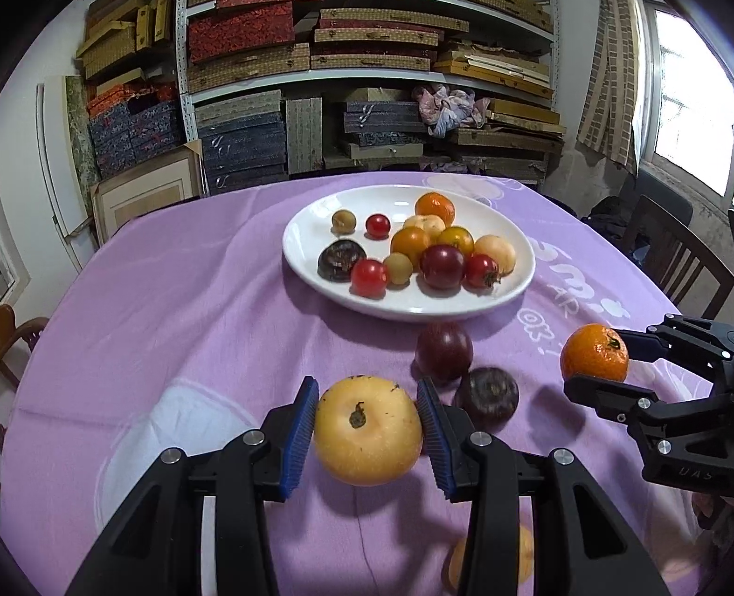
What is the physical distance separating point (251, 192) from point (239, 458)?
21.58 inches

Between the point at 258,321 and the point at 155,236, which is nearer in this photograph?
the point at 258,321

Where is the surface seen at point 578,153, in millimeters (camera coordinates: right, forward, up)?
(1212, 1156, 855)

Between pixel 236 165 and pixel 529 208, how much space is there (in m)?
1.209

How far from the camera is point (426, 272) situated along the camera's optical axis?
237 millimetres

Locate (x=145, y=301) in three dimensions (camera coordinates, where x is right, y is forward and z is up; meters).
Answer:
(-0.256, 0.260, 0.000)

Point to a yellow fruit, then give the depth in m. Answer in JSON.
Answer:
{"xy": [368, 432], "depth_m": 0.094}

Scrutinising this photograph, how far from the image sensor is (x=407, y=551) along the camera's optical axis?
0.104 meters

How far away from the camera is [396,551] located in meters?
0.104

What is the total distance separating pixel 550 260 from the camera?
0.311 m

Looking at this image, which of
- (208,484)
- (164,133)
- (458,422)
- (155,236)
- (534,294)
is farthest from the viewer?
(164,133)

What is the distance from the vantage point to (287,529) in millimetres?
112

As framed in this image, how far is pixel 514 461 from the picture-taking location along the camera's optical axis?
63 mm

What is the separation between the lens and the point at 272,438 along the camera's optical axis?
78mm

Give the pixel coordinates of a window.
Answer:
(693,87)

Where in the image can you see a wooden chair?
(675,259)

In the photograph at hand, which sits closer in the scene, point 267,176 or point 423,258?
point 423,258

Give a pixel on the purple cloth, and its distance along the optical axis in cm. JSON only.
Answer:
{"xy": [181, 320], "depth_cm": 23.5}

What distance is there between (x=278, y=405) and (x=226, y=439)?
1.69 inches

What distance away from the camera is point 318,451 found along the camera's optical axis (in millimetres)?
98

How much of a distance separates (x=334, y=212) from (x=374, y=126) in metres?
1.056
